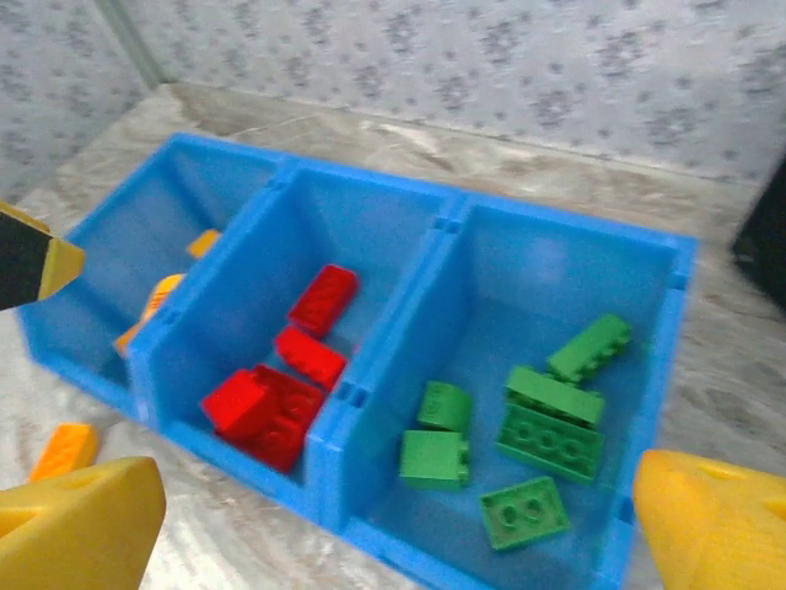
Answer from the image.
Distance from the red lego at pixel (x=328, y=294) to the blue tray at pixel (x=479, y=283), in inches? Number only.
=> 5.3
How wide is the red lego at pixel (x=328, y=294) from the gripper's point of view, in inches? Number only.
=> 1.5
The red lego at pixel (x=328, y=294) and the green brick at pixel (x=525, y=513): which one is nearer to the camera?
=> green brick
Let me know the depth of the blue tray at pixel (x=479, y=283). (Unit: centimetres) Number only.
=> 40.0
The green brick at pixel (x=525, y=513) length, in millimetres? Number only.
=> 50
